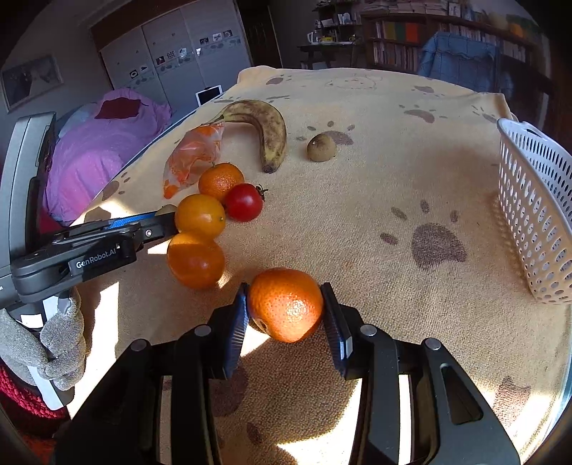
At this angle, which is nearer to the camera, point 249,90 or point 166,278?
point 166,278

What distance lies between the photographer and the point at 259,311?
10.0 centimetres

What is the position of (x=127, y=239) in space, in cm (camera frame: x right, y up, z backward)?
(-8.7, -0.2, -10.1)

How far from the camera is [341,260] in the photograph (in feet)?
0.451

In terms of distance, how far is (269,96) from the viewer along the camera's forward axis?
362mm

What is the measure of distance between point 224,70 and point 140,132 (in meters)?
2.518

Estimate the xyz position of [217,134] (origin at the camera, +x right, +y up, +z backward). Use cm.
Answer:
(-7.6, 11.5, -22.7)

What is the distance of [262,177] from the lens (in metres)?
0.206

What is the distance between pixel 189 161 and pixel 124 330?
0.165 metres

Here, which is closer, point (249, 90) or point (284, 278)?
point (284, 278)

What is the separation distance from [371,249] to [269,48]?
579.2cm

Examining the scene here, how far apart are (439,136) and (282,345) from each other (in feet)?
0.886

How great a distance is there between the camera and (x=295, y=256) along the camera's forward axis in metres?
0.147

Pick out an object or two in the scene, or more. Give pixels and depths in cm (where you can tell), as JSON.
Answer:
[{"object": "white basket", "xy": [536, 215]}, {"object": "tabletop", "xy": [411, 172], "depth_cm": 17.1}, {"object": "mandarin", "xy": [286, 304], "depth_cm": 9.7}]

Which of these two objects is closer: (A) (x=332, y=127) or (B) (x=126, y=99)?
(A) (x=332, y=127)

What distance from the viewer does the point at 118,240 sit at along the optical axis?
0.312 ft

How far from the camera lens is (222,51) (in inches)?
99.37

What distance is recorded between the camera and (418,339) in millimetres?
95
